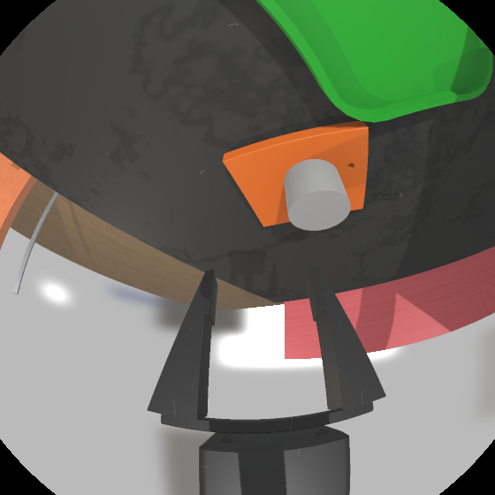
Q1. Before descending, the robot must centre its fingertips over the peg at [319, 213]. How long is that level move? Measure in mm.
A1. 40

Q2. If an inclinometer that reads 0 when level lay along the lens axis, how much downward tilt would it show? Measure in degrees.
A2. 28

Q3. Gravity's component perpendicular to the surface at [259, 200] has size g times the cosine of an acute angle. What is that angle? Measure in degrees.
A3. 0

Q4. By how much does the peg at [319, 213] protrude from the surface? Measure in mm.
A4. 31

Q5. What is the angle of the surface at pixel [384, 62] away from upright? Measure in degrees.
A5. 90

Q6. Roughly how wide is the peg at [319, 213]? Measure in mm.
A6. 44

